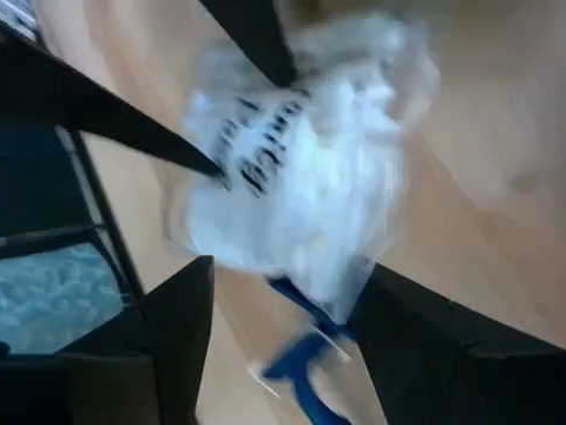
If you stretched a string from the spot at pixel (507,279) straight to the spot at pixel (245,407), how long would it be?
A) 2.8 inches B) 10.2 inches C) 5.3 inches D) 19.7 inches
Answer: C
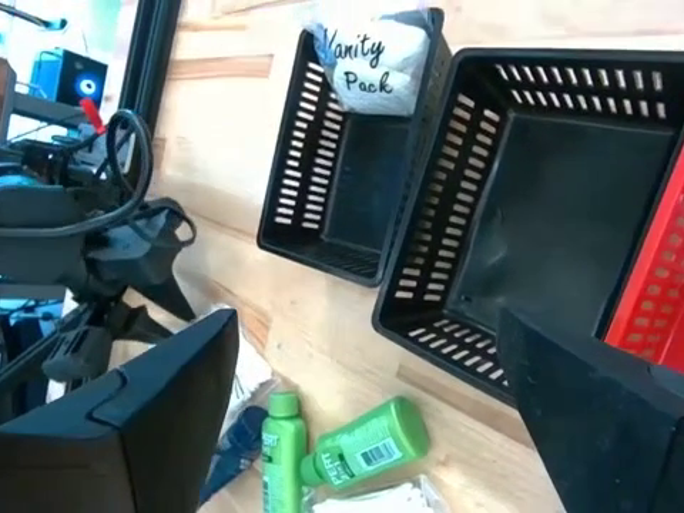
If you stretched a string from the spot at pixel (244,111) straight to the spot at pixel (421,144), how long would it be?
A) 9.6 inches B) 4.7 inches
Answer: A
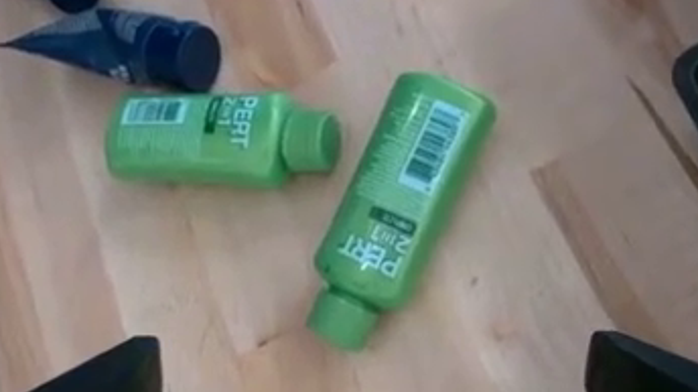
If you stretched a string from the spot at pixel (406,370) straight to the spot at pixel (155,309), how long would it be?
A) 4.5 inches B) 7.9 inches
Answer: A
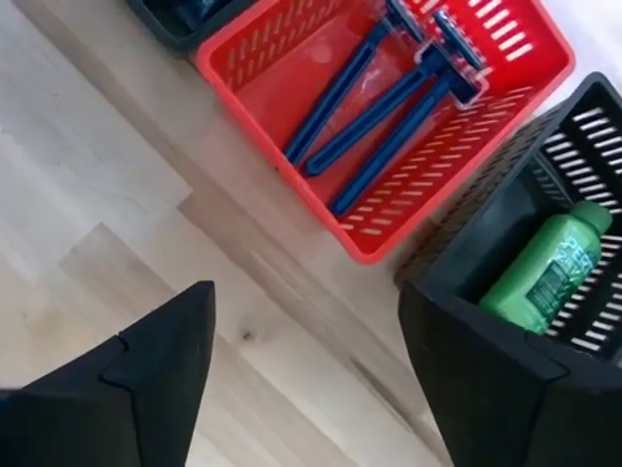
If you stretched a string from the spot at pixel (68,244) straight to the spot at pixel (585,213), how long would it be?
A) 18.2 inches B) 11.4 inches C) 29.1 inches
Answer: B
